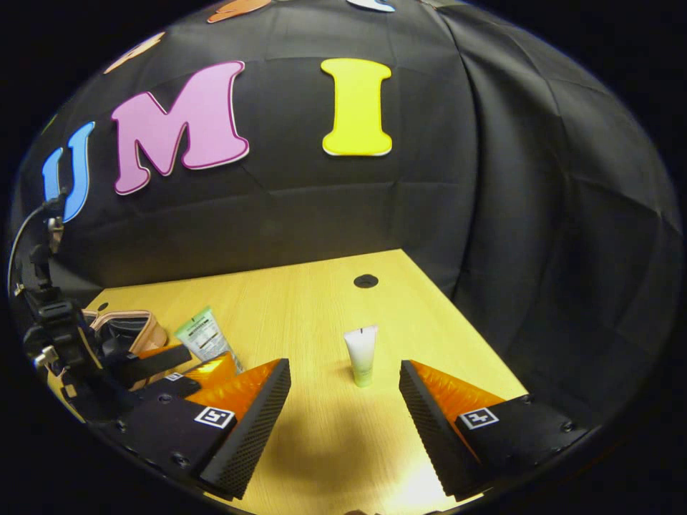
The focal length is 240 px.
The image puts the larger tube at 202,336 at a depth of 21.3 centimeters.
From the lens, the small pale-green tube at 361,355 is about 23.4 centimeters away.
The camera depth at the spot at pixel 497,244 is 58.6 centimeters.
In the real scene, the larger tube at 202,336 and the spot at pixel 497,244 are separated by 74.7 centimeters, point to point.
Along the camera's viewing axis, the spot at pixel 492,187 is 54.8 centimeters out.
The range from the camera to the spot at pixel 530,280 is 51.5 centimeters.
